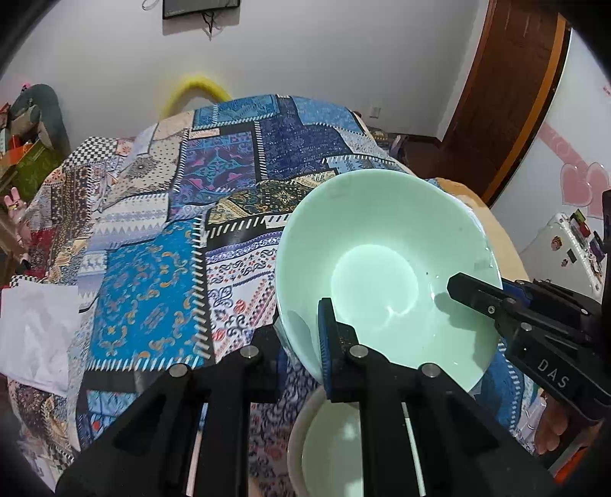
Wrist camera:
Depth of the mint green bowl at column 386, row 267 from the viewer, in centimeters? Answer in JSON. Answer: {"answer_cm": 16.3}
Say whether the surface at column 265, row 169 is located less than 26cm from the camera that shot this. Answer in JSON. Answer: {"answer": false}
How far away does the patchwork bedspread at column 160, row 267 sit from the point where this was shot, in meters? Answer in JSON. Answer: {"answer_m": 0.262}
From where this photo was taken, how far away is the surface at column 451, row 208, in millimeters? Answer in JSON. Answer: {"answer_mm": 143}
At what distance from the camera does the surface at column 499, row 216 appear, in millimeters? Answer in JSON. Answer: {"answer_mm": 1013}
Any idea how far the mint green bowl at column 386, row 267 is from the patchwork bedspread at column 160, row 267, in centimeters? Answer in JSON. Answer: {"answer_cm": 26.6}
